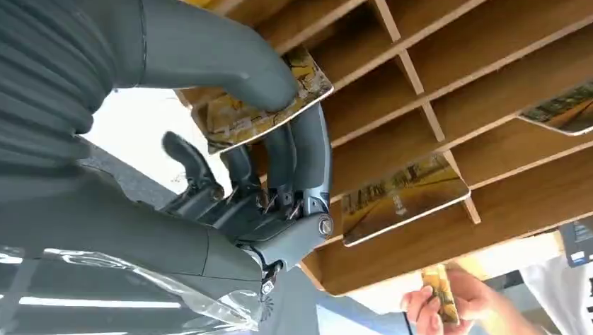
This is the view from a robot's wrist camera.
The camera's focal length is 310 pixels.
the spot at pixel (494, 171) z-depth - 0.153 m
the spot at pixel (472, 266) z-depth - 0.488 m
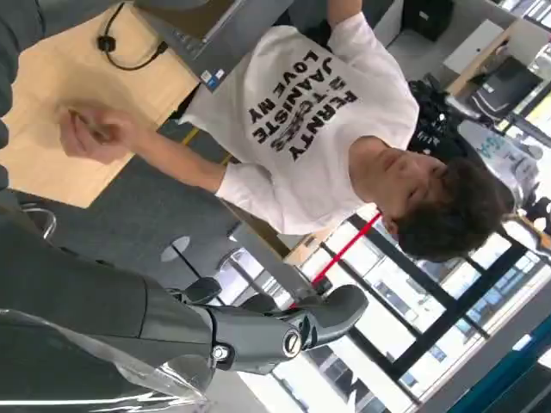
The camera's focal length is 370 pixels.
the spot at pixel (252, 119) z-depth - 0.890 m
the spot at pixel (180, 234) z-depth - 2.907 m
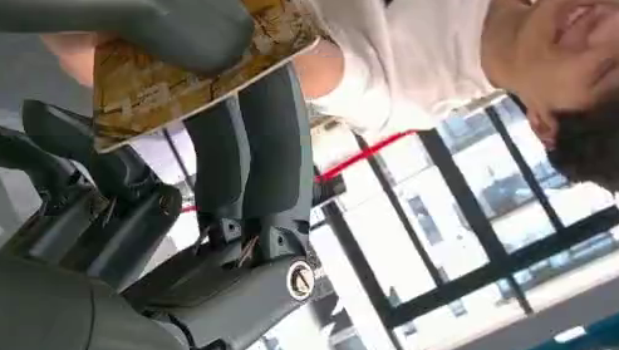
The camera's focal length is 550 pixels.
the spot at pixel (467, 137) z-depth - 4.479 m
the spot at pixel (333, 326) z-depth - 4.759 m
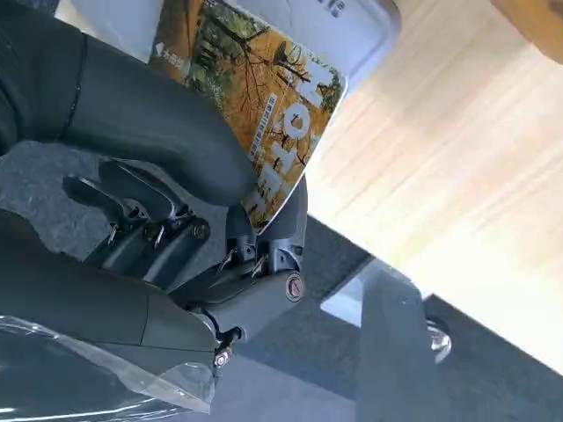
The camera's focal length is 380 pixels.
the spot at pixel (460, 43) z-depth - 0.198 m
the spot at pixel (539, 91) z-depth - 0.215 m
